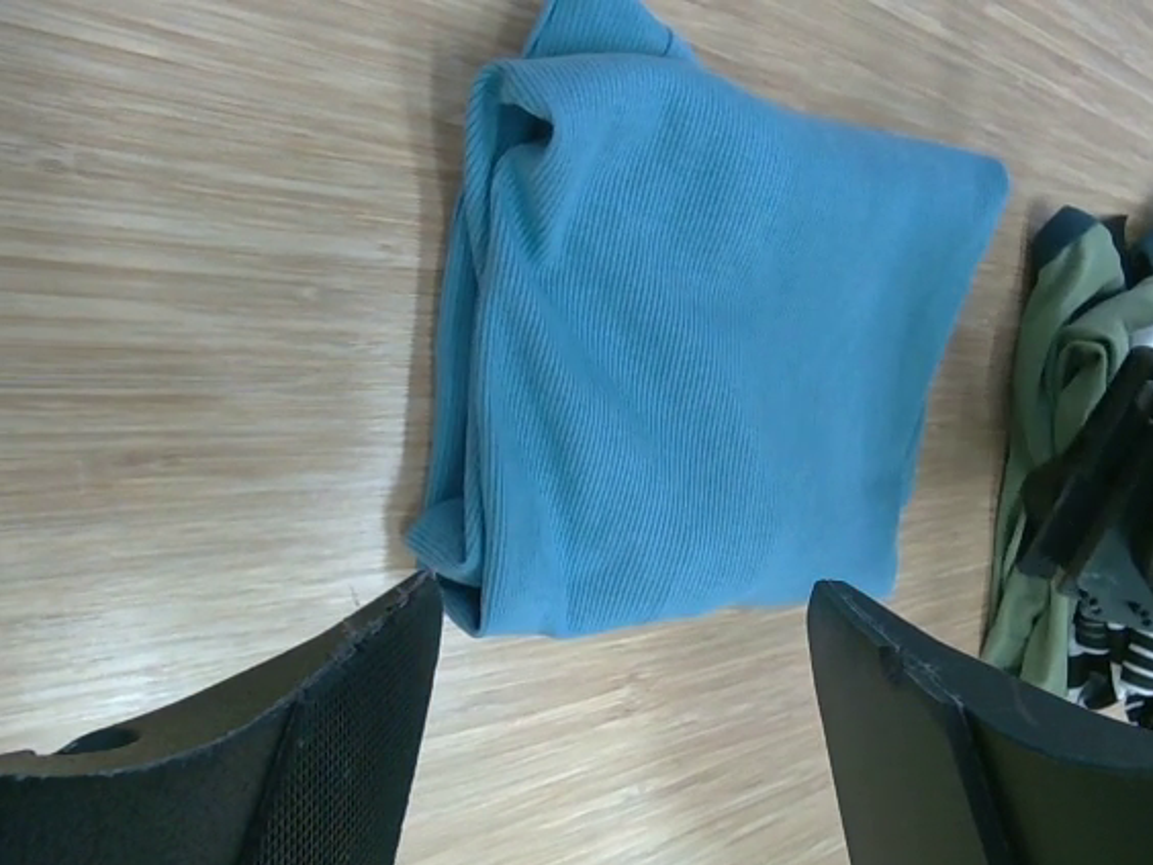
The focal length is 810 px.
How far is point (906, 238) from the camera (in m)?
0.251
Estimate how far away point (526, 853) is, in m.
0.268
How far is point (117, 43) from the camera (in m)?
0.158
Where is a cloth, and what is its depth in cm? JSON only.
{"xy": [708, 285], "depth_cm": 21.9}
